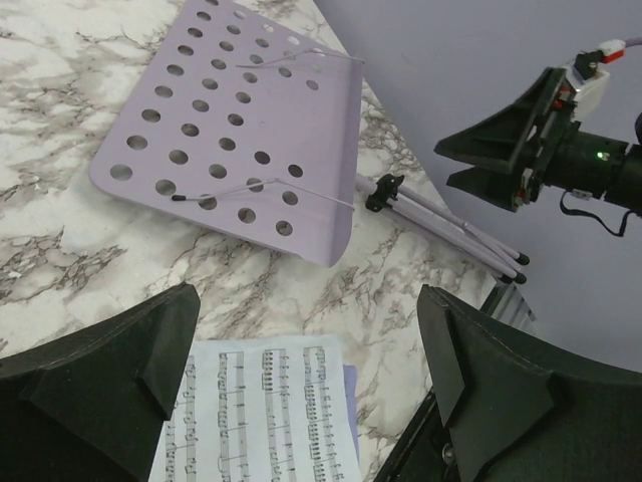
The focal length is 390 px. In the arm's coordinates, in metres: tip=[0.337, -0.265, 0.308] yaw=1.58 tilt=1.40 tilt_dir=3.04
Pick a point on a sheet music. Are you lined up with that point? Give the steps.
Sheet music: pixel (259, 416)
Where the gripper would land if lowered straight down: (140, 389)
Gap right in the image ≈ 0.123 m
Gap up in the image ≈ -0.015 m
Image right, in the arm's axes = (cos(yaw), sin(yaw)) = (cos(1.58), sin(1.58)) = (-0.009, 1.000)
Image up, in the arm's axes = (-sin(yaw), cos(yaw)) = (-1.000, -0.009)
Move = gap right × image right + gap up × image up = 0.123 × (-0.009, 1.000) + (-0.015) × (-1.000, -0.009) = (0.014, 0.123) m
Goal = tip + move = (0.337, -0.265) + (0.014, 0.123) = (0.351, -0.142) m
Length of the move = √(0.014² + 0.123²) = 0.124 m
Lined up (within 0.02 m)? 0.124 ≥ 0.02, so no
